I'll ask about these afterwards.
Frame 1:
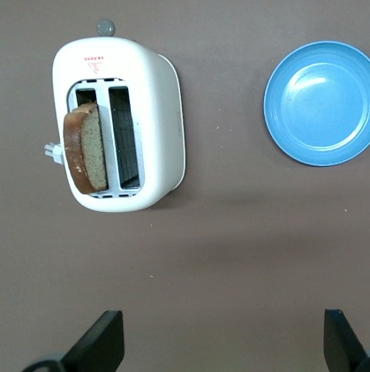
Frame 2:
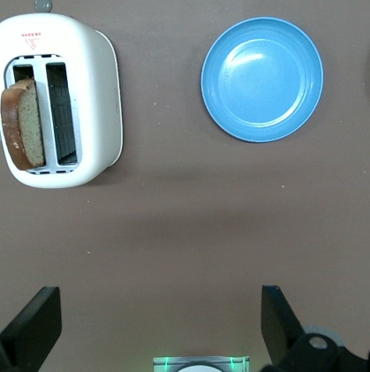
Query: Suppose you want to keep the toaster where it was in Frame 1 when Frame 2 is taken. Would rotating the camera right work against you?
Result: Yes.
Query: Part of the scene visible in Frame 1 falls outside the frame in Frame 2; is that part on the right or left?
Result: Left.
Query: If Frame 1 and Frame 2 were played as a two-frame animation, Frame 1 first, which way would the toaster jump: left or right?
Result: Left.
